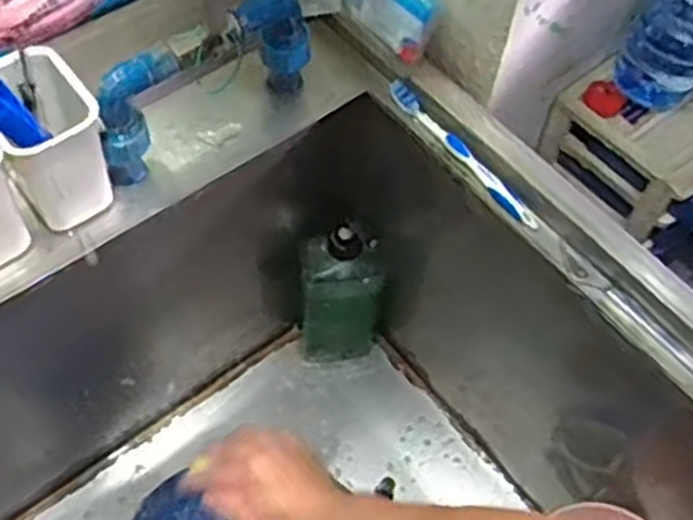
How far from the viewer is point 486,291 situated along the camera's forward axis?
1.049m

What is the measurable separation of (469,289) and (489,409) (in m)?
0.158

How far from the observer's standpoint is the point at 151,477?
0.991m

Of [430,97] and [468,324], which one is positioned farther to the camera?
[468,324]

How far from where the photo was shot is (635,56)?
0.874 m

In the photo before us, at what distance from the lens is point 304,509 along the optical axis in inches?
25.21

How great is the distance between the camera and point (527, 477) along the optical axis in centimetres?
102.9

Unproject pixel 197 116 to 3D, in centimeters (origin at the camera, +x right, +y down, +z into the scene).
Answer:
(-13.3, -12.9, 74.6)

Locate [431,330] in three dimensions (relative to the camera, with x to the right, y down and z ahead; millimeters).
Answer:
(109, 90, 1078)

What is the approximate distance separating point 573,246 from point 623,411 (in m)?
0.415

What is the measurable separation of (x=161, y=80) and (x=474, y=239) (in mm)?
512

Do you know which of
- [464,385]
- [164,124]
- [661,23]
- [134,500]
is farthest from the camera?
[464,385]

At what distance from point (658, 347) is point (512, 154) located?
7.66 inches

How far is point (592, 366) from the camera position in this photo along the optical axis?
1.028 m

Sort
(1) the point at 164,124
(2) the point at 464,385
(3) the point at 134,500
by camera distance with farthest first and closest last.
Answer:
(2) the point at 464,385 → (3) the point at 134,500 → (1) the point at 164,124

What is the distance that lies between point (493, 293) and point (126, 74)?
57.9cm

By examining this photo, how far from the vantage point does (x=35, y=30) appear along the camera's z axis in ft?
0.810

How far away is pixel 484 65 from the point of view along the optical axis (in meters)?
0.735

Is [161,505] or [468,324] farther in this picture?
[468,324]

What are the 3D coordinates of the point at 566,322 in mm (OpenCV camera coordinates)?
(267, 75, 1023)

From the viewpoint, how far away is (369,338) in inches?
42.69

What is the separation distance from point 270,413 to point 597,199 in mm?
463

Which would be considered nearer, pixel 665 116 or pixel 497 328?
pixel 665 116
